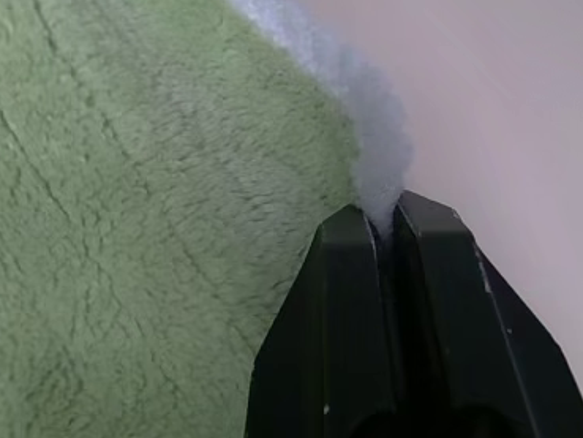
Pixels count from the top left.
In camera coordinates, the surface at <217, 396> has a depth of 95 millimetres.
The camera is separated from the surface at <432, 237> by 74 millimetres.
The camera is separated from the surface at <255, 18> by 107 millimetres.
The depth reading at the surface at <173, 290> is 99 millimetres.
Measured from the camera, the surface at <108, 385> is 94 millimetres away.
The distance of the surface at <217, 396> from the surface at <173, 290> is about 18 millimetres.
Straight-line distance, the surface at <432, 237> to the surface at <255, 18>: 55 millimetres.
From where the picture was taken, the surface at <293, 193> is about 99 millimetres away.
